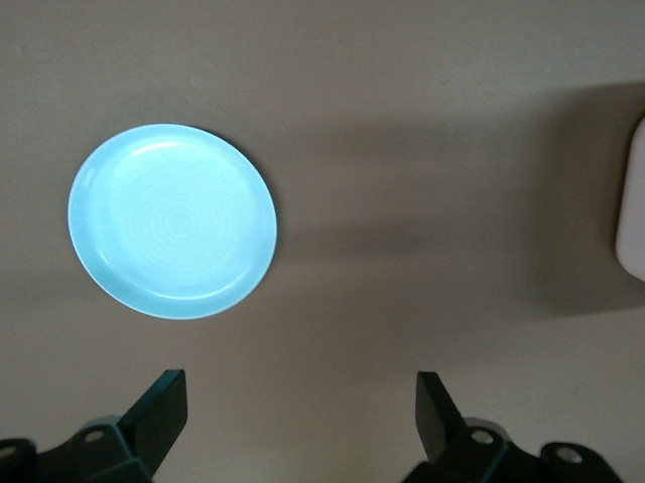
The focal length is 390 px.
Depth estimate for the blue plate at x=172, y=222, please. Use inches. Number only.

14.7

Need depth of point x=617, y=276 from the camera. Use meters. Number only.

0.454

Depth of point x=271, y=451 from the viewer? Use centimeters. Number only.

47.0

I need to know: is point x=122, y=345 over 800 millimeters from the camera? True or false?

false

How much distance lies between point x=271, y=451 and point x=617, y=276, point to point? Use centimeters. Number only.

46.0

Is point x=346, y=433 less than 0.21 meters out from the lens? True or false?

false

